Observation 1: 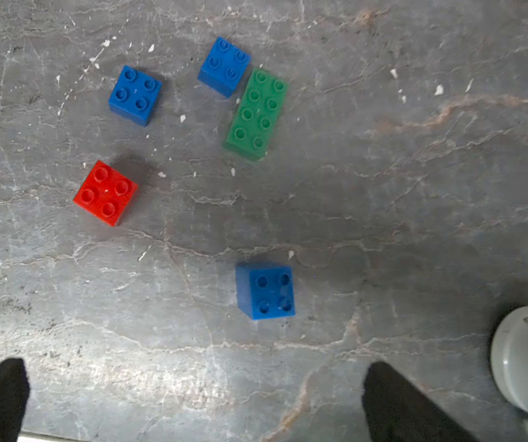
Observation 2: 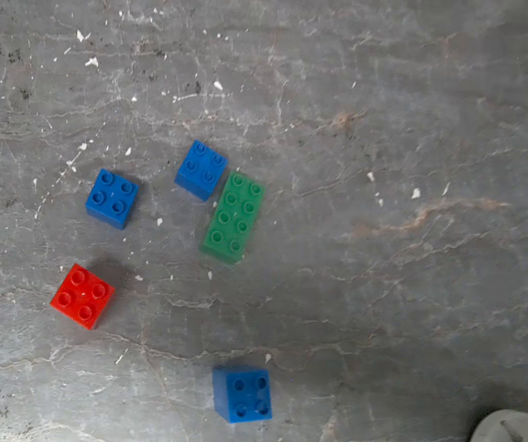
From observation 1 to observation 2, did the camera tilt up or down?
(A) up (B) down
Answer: A
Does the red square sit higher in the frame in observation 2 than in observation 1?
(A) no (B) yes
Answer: A
